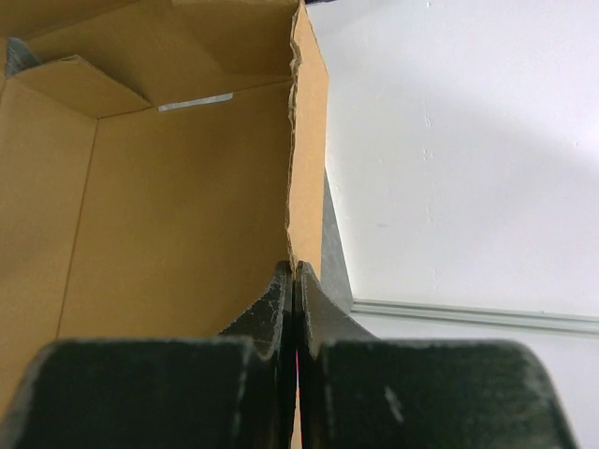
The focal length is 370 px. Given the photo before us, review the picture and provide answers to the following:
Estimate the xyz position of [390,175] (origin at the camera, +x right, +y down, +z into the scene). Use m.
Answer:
(0.174, -0.093, 0.684)

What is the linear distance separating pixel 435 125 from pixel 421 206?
0.155 metres

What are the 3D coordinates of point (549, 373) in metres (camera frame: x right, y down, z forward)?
(0.438, 0.259, 0.629)

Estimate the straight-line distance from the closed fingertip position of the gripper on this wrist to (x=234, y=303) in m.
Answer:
0.090

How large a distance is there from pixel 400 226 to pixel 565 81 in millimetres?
349

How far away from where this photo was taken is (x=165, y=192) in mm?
272

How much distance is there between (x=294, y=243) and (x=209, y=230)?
0.405 ft

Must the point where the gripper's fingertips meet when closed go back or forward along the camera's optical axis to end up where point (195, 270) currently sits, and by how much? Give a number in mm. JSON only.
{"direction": "forward", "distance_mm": 95}

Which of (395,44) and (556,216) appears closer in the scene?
(395,44)

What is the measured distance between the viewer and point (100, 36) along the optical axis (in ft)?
0.721

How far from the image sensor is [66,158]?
28.7cm

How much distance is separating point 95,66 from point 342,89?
461 millimetres

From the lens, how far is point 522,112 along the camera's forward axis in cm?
55.8

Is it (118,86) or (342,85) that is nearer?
(118,86)

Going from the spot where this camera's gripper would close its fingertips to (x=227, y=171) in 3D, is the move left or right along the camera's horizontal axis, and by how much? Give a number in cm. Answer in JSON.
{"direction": "left", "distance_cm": 4.5}

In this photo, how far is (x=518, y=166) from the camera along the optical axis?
601 mm

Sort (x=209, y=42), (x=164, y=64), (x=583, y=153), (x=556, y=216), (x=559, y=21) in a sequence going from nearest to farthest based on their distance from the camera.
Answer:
1. (x=209, y=42)
2. (x=164, y=64)
3. (x=559, y=21)
4. (x=583, y=153)
5. (x=556, y=216)

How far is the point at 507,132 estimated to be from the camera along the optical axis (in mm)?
580

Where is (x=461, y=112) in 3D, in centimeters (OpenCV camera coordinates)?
(26.5, -18.2, 58.8)

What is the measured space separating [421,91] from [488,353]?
0.632 metres

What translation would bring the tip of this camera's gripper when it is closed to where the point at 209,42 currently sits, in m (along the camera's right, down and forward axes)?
(-0.049, -0.124, 0.061)

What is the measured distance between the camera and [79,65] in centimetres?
23.0

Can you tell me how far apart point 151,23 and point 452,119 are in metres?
0.522

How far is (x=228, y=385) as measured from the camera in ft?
0.108

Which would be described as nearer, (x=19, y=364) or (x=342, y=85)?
(x=19, y=364)

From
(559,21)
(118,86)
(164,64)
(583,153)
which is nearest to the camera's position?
(164,64)

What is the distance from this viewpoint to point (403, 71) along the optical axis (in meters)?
0.585
